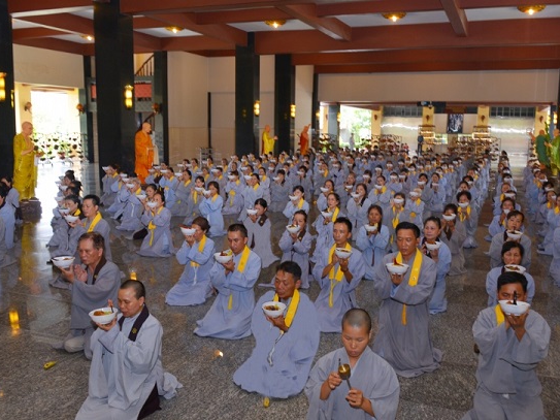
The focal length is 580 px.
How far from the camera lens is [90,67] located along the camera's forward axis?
2874 centimetres

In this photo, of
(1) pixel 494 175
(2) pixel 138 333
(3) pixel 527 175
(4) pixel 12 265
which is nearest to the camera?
(2) pixel 138 333

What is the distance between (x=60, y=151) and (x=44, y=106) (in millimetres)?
6593

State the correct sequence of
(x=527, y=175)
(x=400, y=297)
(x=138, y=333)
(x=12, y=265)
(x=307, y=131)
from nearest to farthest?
(x=138, y=333) → (x=400, y=297) → (x=12, y=265) → (x=527, y=175) → (x=307, y=131)

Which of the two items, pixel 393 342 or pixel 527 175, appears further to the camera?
pixel 527 175

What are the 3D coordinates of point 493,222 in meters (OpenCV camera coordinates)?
(4.04, 0.23, 11.04)

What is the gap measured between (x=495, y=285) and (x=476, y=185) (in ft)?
34.4

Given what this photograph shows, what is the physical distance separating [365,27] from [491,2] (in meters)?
7.04

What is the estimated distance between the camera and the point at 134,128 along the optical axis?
59.5ft

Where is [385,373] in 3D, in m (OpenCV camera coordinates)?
(0.68, 1.05, 3.77)

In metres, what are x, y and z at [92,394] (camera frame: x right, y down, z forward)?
(-1.52, 1.49, 4.72)

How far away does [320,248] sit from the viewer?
8.47 metres

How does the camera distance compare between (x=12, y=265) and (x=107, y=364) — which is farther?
(x=12, y=265)

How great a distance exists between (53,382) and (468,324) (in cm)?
495

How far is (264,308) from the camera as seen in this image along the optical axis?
481 centimetres

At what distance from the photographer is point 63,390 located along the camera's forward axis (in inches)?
216

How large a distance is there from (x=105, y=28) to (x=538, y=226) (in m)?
13.0

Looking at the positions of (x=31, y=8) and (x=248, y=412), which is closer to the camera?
(x=248, y=412)

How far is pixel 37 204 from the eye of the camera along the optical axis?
1527 centimetres

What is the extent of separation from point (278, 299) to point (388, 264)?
3.51 feet

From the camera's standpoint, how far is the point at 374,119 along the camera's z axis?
48.3 meters

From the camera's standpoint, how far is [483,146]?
34.0 meters

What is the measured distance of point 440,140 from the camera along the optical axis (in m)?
39.8
